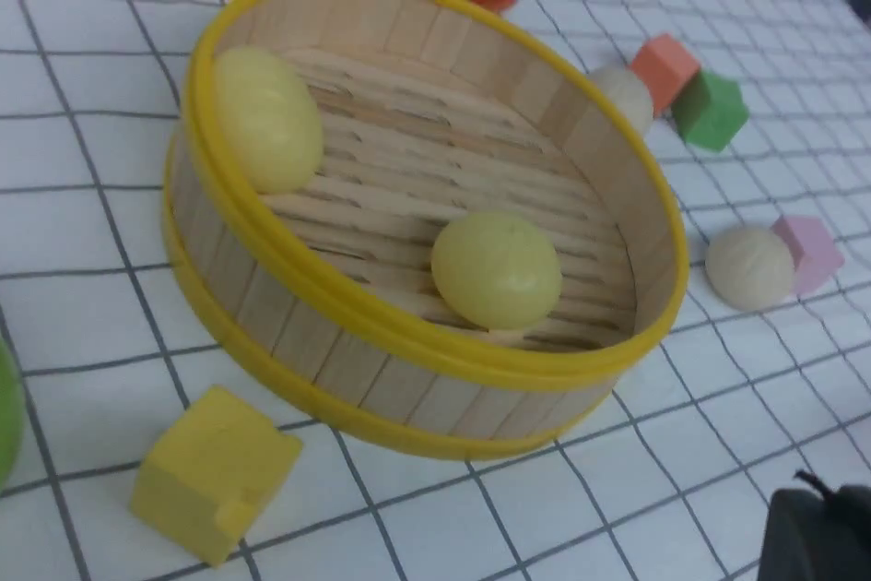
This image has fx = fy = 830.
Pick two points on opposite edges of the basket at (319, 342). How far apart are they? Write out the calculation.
True size: about 22.4 cm
Edges: (164, 230), (684, 230)
Size in pixels = 684 - 164 = 520 px
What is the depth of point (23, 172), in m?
0.312
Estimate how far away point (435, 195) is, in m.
0.376
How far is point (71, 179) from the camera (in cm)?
32.1
